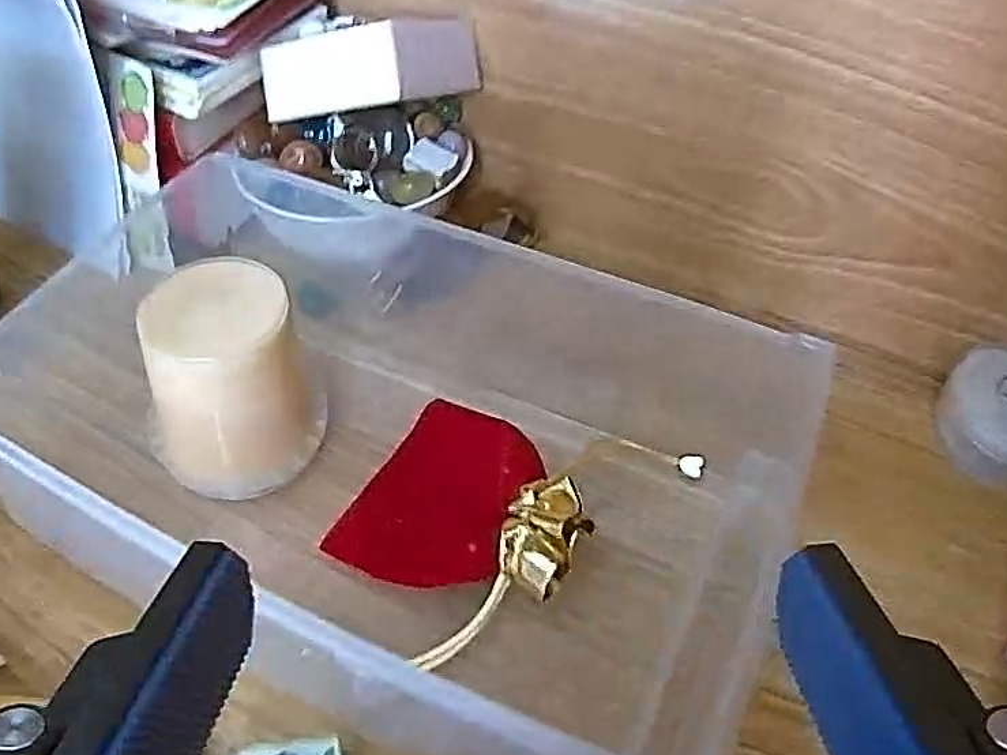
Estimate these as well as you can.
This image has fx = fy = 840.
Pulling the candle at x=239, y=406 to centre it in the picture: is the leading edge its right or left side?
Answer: Right
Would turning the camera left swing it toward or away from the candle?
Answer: Toward
